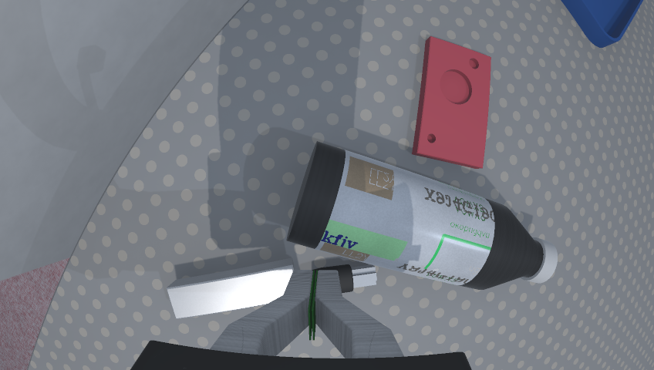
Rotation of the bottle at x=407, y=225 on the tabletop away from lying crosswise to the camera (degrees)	17 deg
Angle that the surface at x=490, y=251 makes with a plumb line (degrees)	86 deg
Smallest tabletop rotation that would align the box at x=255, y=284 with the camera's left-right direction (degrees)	12 deg
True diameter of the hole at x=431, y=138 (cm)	0.6 cm
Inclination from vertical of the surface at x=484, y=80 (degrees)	90 deg
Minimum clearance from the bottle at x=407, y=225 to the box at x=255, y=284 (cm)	1.4 cm
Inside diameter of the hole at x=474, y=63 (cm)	0.8 cm
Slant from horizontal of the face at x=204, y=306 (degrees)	0 deg
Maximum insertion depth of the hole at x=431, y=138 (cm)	0.5 cm
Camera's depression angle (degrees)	84 deg
